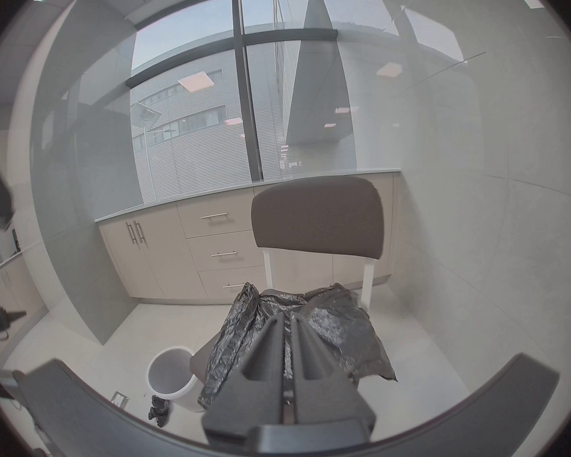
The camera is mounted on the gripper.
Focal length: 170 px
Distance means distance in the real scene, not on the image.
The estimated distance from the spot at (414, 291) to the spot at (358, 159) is 39.3 inches.
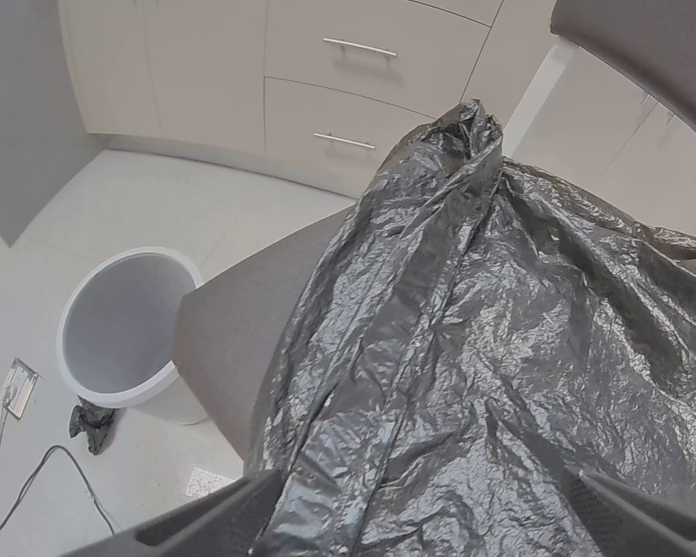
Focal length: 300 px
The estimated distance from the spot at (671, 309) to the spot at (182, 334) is 10.7 inches.
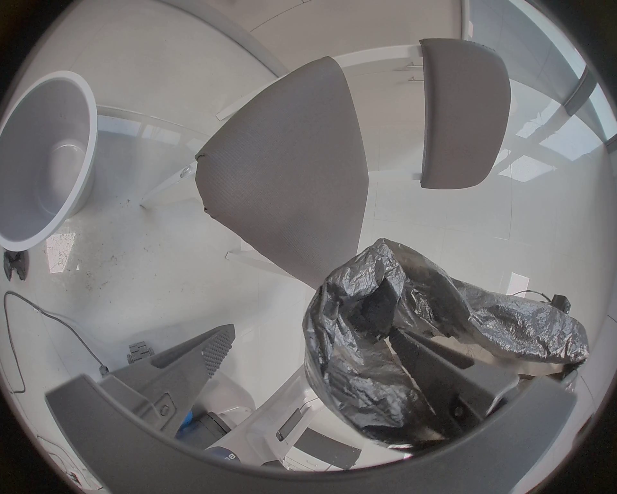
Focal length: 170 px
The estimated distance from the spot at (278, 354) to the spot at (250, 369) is 9.7 inches.
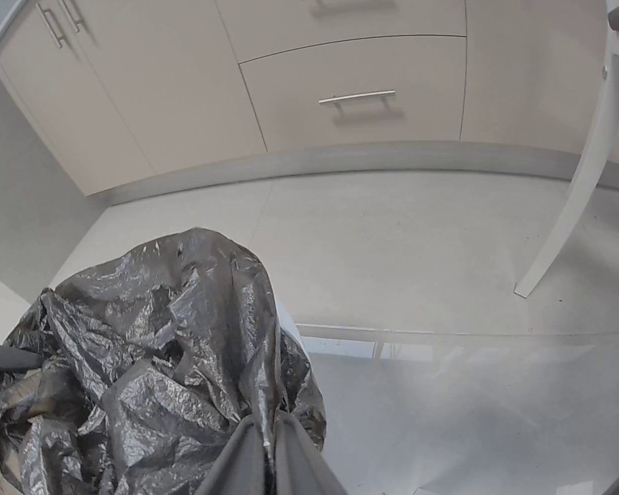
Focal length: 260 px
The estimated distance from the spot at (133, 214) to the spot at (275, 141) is 23.3 inches.
